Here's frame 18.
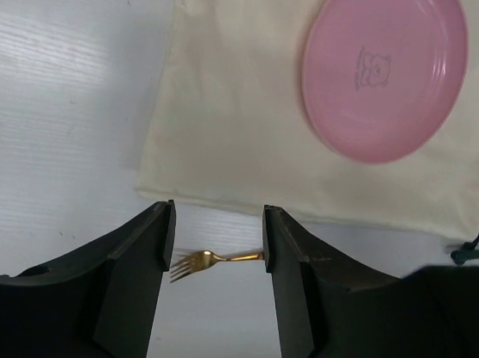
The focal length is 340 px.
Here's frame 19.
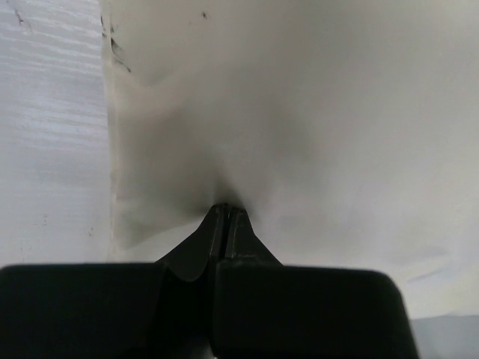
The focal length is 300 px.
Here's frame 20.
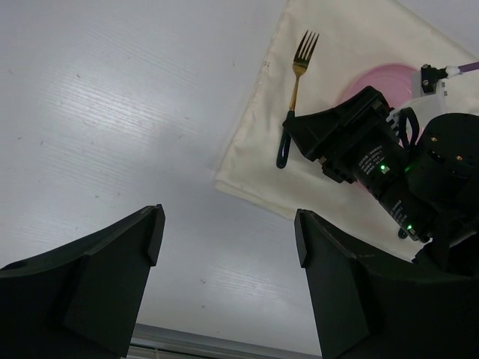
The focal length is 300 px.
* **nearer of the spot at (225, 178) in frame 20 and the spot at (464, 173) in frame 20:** The spot at (464, 173) in frame 20
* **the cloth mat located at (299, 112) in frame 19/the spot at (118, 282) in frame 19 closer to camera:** The spot at (118, 282) in frame 19
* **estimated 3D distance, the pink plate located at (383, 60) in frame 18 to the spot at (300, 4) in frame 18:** 11.2 cm
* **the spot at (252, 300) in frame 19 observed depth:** 3.2 cm
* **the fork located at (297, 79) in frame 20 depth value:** 41.5 cm
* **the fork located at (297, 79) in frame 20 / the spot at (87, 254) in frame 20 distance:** 39.0 cm
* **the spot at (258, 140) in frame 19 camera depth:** 12.8 cm
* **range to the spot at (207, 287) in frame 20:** 43.5 cm
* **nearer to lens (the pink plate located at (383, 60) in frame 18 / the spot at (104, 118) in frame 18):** The spot at (104, 118) in frame 18
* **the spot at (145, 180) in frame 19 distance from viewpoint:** 13.0 cm
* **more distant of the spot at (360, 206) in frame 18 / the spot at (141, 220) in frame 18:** The spot at (360, 206) in frame 18
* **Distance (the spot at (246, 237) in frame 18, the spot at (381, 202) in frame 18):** 17.5 cm
